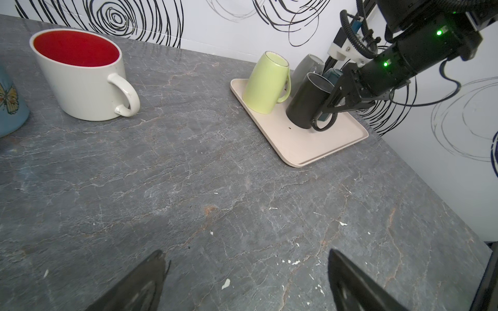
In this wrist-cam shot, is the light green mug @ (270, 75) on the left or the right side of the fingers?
For the light green mug @ (270, 75), it's right.
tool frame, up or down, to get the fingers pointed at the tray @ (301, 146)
Move the gripper down.
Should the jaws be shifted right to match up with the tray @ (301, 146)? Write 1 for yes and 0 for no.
1
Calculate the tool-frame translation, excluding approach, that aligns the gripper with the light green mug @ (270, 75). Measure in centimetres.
You'd move 4.8cm right and 6.7cm up.
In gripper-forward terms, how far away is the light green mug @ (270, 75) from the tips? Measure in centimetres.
32.8cm forward.
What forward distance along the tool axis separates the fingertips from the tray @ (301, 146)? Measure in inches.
11.8in in the pointing direction.
